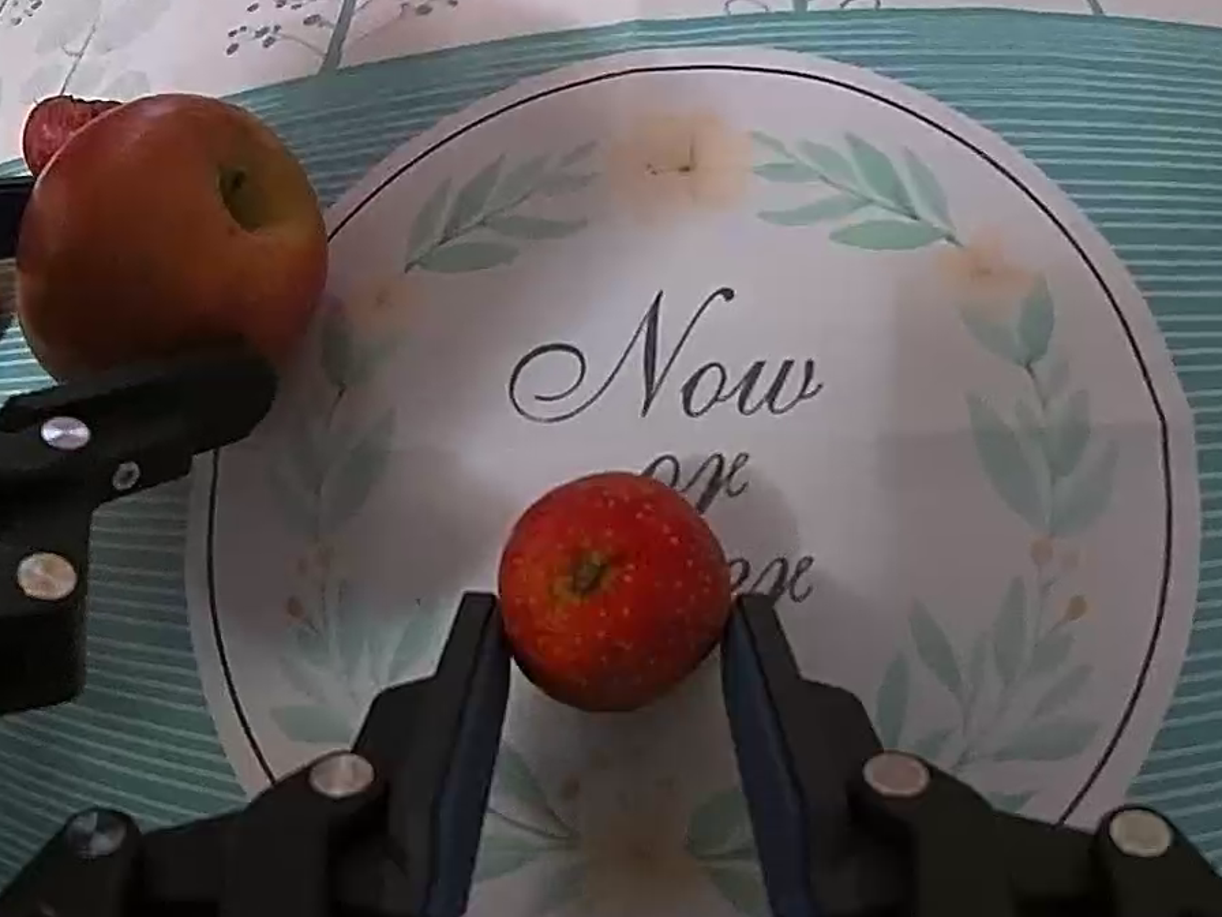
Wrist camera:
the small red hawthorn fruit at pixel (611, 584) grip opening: 3.1 centimeters
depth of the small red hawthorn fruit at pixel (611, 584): 10.2 centimeters
